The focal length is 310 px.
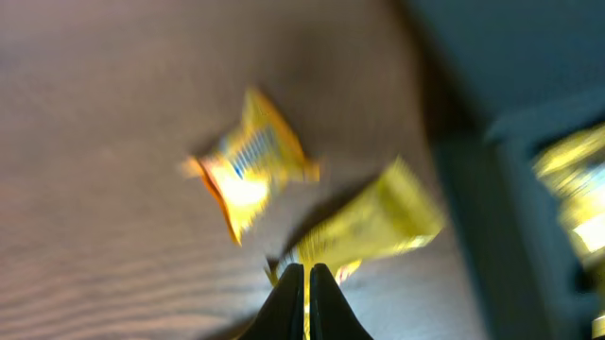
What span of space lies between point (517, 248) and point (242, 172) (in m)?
0.147

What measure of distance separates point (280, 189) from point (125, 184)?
113 millimetres

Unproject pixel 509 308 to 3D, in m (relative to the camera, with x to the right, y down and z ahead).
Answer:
(0.116, 0.078, 0.172)

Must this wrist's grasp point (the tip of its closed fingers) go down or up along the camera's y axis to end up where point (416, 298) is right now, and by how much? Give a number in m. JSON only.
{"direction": "down", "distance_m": 0.052}

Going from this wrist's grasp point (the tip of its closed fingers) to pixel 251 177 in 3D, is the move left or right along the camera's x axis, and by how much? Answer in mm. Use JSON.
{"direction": "left", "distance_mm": 29}

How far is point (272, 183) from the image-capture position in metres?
0.178

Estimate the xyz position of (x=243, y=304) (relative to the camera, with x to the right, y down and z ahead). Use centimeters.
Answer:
(-4.3, 9.3, 21.3)

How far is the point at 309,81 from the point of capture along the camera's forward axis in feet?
0.680

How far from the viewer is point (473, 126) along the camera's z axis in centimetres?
19.8

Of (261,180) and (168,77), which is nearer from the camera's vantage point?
(261,180)

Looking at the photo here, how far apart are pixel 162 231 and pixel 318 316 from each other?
0.613ft

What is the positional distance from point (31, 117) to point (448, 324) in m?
0.331

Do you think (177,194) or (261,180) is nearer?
(261,180)

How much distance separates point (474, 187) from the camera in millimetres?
174

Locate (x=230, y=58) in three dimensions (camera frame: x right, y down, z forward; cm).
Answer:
(-5.2, -7.8, 21.2)

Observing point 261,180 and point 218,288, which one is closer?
point 261,180

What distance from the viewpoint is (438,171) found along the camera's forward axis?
199 mm

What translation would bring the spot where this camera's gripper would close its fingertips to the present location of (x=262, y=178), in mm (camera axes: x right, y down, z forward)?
(-23, -29, 78)

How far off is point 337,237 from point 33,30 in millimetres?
267

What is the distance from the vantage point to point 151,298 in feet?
0.718

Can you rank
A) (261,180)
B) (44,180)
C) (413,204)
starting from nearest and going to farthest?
(261,180)
(413,204)
(44,180)

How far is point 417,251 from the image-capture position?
0.202m

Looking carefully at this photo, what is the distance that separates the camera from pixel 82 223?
0.732ft

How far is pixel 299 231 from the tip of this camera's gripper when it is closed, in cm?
11.4

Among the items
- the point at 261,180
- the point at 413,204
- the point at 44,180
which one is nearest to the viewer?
the point at 261,180

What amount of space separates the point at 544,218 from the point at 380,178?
10.3cm

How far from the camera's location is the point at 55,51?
22.3 cm
